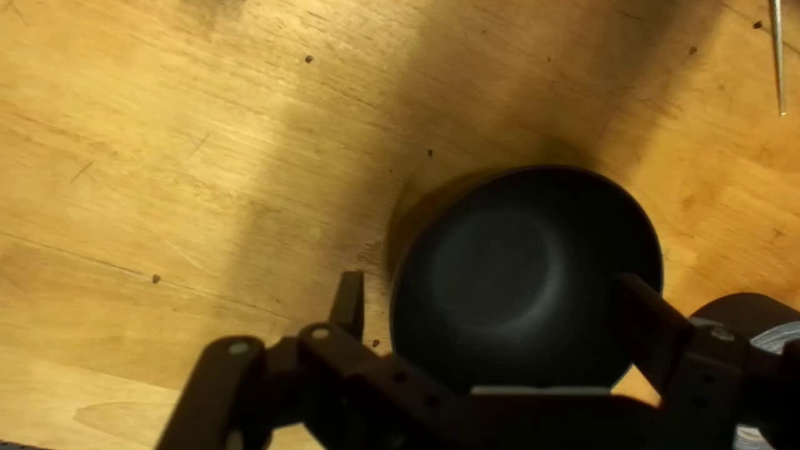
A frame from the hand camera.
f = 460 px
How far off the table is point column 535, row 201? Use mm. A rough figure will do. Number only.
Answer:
18
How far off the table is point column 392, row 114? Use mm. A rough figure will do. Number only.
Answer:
0
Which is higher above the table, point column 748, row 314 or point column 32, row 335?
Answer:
point column 748, row 314
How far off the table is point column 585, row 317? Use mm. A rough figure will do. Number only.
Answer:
31
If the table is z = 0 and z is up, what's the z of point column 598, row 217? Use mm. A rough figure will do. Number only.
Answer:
39
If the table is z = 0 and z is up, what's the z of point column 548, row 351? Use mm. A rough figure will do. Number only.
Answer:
26
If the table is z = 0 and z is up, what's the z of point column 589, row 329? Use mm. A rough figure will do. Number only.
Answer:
36
